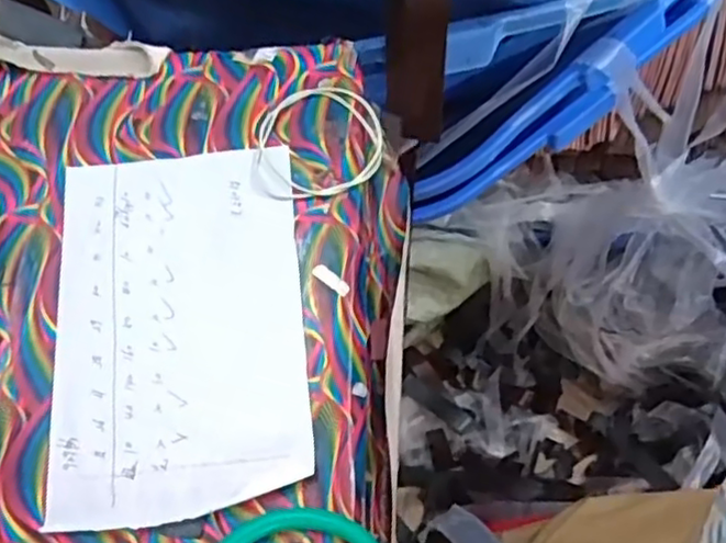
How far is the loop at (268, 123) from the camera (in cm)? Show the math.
Edges: (253, 150), (386, 150)
Physical span ≈ 7.6 cm
Span in the image = 386 − 253 = 133 px
Focal length ≈ 710 px
Distance from the camera = focal length × physical span / span in the image = 710 × 7.6 / 133 = 40.6 cm
